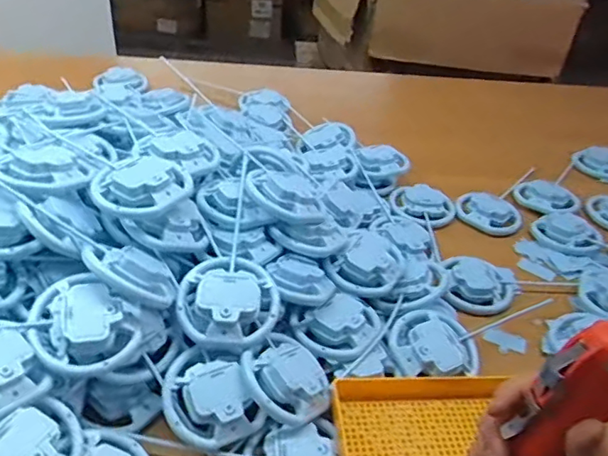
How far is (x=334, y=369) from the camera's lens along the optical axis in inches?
24.94

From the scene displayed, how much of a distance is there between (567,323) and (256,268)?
0.439 m

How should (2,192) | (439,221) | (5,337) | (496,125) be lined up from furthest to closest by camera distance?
(496,125) → (439,221) → (2,192) → (5,337)

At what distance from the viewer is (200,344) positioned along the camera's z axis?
0.566m

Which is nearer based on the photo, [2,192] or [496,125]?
[2,192]

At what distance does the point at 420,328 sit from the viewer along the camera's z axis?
664mm

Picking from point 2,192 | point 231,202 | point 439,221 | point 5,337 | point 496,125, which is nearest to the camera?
point 5,337

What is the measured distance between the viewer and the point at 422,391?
610 mm

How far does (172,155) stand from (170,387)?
0.270 m

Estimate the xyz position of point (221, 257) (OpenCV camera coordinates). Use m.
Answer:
(-0.093, 0.033, 0.629)

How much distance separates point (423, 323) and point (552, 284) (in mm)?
283

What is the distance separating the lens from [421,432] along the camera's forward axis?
584mm

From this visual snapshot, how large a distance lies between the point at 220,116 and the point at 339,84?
0.625 m

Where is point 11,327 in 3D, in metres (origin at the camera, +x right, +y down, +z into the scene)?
(-0.270, 0.091, 0.517)

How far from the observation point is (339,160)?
3.048 ft

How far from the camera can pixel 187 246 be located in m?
0.618

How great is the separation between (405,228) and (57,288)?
1.612 feet

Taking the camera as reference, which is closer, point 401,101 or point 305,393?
point 305,393

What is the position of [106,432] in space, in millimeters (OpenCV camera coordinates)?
(-187, 194, 532)

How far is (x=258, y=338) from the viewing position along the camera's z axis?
22.62 inches

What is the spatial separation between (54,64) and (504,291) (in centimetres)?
105.3

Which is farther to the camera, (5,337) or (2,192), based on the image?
(2,192)

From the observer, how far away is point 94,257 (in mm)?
536
